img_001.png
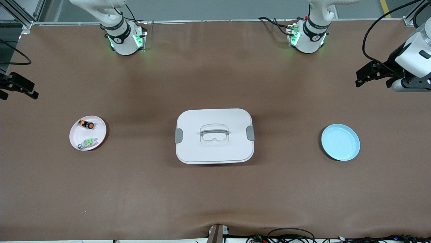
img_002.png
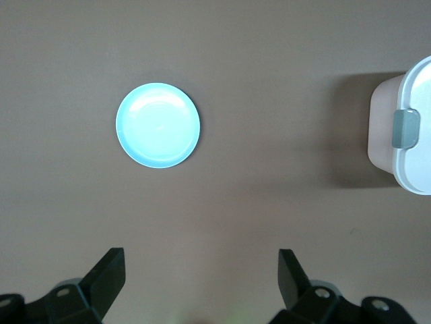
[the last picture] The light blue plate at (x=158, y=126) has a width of 18.5cm.
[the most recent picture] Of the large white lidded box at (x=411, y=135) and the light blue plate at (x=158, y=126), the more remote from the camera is the light blue plate.
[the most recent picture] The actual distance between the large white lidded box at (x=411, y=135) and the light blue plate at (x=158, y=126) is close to 48.1cm.
